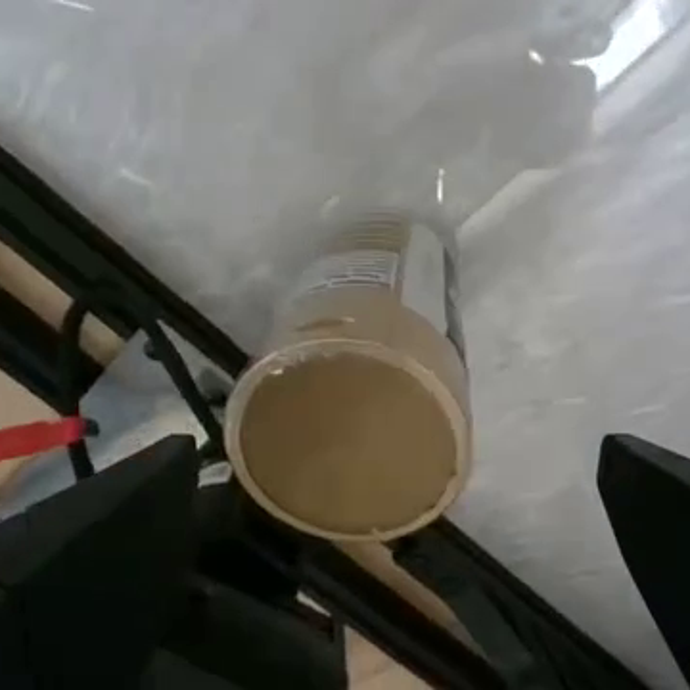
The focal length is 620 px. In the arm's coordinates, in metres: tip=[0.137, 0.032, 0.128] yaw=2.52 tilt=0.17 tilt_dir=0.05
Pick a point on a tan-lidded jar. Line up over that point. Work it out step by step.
Tan-lidded jar: pixel (349, 414)
Spot straight below the gripper: (409, 376)
Error right in the image ≈ -0.013 m
Error up in the image ≈ -0.011 m
Image right, in the arm's axes = (cos(yaw), sin(yaw)) = (cos(2.52), sin(2.52)) = (-0.813, 0.582)
Image up, in the arm's axes = (-sin(yaw), cos(yaw)) = (-0.582, -0.813)
Move = error right * image right + error up * image up = -0.013 * (-0.813, 0.582) + (-0.011) * (-0.582, -0.813) = (0.017, 0.001) m
Goal = tip + move = (0.137, 0.032) + (0.017, 0.001) = (0.154, 0.033) m
Length of the move = sqrt(0.017^2 + 0.001^2) = 0.017 m
Lined up already (within 0.02 m)? 0.017 < 0.02, so yes
